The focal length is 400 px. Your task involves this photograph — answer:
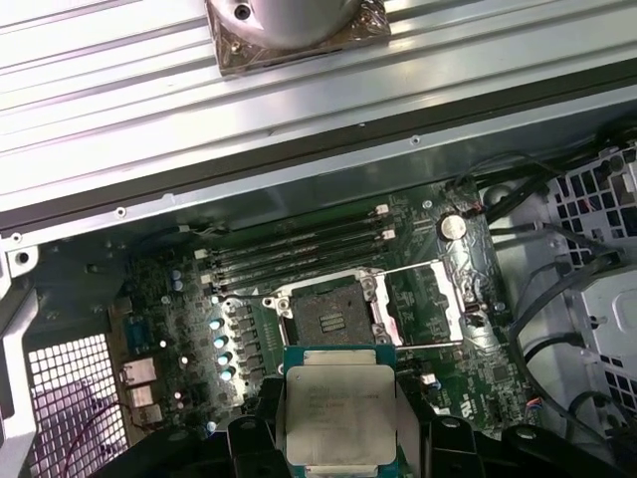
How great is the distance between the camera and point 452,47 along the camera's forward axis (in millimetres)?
357

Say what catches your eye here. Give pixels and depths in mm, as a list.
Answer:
- cpu [339, 412]: 154 mm
- board [188, 300]: 324 mm

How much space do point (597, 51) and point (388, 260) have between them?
0.265m

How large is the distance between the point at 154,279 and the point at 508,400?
303 millimetres

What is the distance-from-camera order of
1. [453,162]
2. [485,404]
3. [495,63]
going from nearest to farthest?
[453,162] → [485,404] → [495,63]

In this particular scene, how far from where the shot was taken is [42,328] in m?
0.215

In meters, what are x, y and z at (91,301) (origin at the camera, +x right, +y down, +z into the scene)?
(-0.143, 0.037, 0.250)

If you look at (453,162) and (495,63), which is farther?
(495,63)

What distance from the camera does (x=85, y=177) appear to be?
35.3 cm

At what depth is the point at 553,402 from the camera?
11.79 inches

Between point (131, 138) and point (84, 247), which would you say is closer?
point (84, 247)

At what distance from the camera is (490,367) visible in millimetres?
315

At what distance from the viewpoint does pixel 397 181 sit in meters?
0.298

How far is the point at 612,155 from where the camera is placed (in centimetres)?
25.7

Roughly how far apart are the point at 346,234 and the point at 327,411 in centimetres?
18.5

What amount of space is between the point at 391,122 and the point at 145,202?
118mm

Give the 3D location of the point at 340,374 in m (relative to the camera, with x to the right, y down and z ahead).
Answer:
(0.010, 0.052, 0.156)

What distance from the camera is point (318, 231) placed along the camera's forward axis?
32.4 cm
